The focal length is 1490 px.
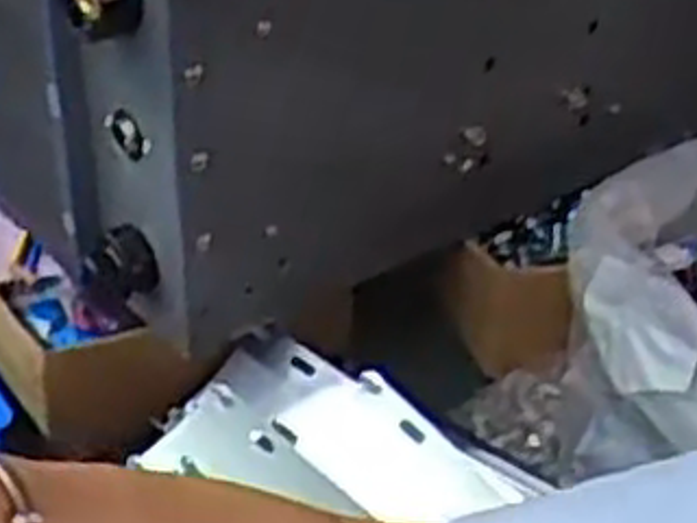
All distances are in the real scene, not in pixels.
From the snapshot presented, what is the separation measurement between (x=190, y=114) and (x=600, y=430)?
0.712ft

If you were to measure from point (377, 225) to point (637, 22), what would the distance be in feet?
0.56

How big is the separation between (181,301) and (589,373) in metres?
0.18

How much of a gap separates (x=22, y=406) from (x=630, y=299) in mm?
279

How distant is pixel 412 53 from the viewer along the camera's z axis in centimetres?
66.4

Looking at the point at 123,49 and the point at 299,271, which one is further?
the point at 299,271

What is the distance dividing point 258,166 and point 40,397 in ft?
0.49

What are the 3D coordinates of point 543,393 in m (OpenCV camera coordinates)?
(0.095, 0.064, 0.728)

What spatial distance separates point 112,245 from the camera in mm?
651

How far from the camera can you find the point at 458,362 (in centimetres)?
73.7

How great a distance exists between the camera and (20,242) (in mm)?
752

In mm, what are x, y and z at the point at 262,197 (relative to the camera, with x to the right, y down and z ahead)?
(-37, -28, 644)

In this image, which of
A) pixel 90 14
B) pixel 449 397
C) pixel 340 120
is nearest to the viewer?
pixel 90 14

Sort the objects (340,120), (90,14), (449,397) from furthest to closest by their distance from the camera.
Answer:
(449,397)
(340,120)
(90,14)

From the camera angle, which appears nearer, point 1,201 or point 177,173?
point 177,173

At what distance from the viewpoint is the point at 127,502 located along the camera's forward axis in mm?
337

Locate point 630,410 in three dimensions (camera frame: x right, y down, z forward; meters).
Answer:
(0.119, 0.063, 0.628)

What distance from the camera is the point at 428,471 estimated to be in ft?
2.13

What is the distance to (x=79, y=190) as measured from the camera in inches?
26.60

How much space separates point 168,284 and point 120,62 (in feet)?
0.35

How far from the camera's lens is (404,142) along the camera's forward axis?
2.275ft

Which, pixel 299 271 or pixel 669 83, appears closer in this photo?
pixel 299 271

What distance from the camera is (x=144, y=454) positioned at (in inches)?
24.88
